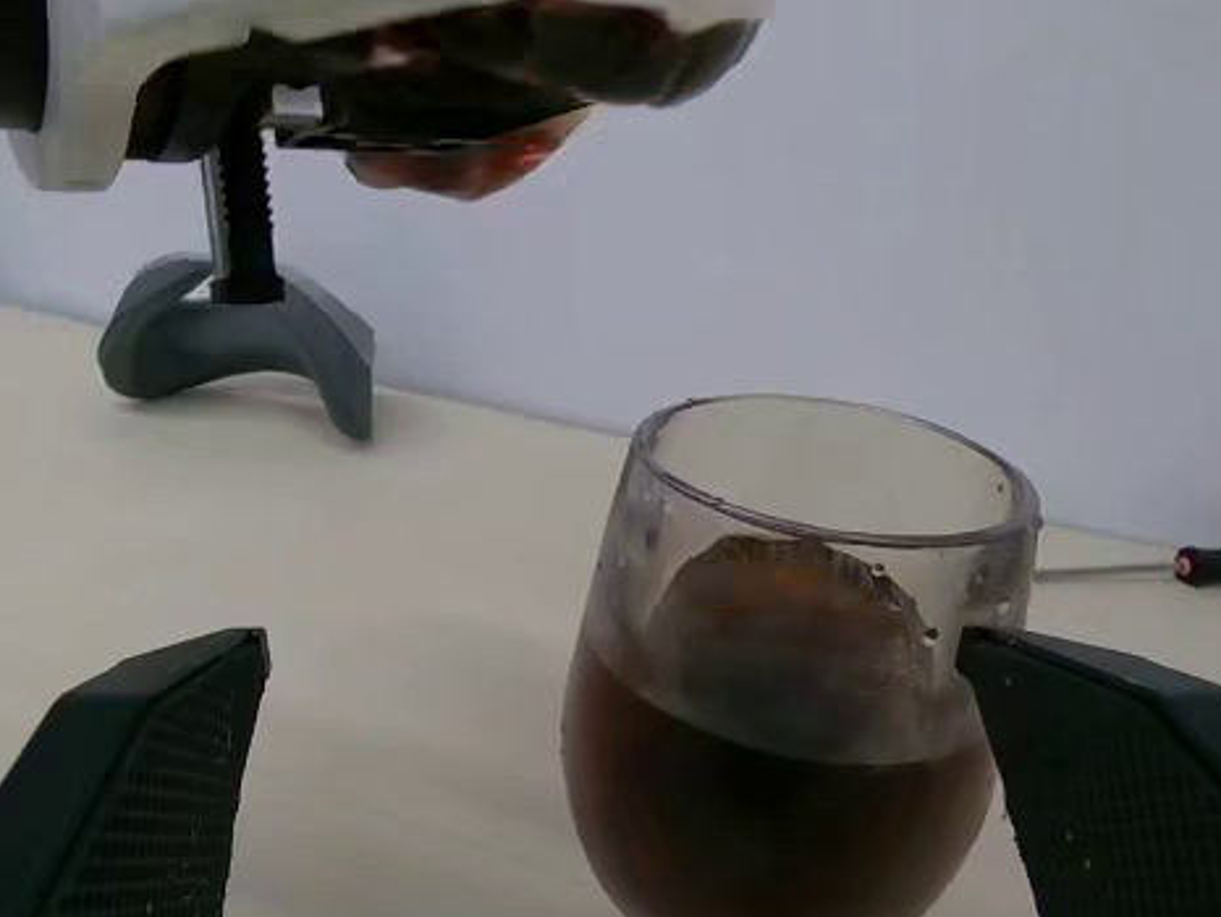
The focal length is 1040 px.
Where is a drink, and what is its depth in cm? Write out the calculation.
Pixel: (766, 865)
Endpoints: (569, 780), (946, 883)
Apparent size = √((946 - 569)² + (883 - 780)²) = 391 px
Real size ≈ 6.2 cm
Distance from the camera = focal length · real size / apparent size = 1040 · 6.2 / 391 = 16.5 cm
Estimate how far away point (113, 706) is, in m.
0.074
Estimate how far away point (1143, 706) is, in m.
0.076
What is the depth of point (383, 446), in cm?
62.6
